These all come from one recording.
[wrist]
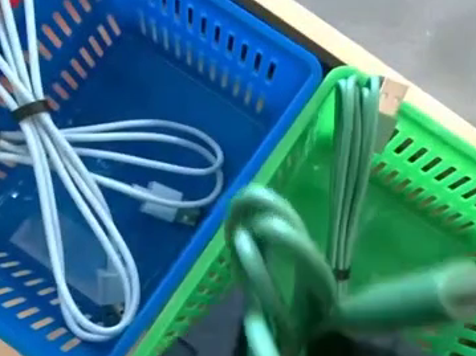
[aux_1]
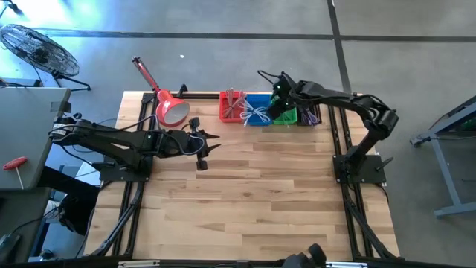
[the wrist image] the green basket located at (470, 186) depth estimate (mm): 179
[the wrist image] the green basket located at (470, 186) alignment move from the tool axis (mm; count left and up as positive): -86, 9
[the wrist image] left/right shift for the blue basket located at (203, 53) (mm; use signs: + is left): 28
